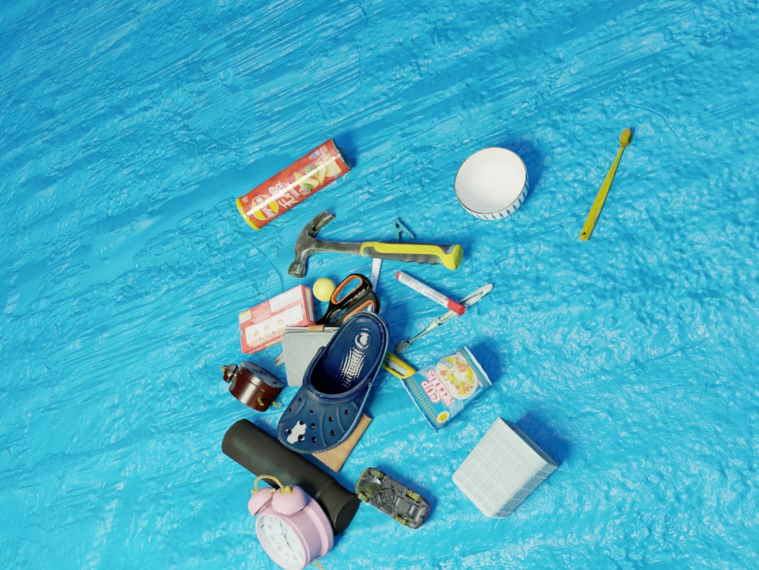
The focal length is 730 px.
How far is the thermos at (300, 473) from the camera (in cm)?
115.0
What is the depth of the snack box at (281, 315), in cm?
126.1
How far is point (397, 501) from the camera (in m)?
1.05
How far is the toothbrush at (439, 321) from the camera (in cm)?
115.4
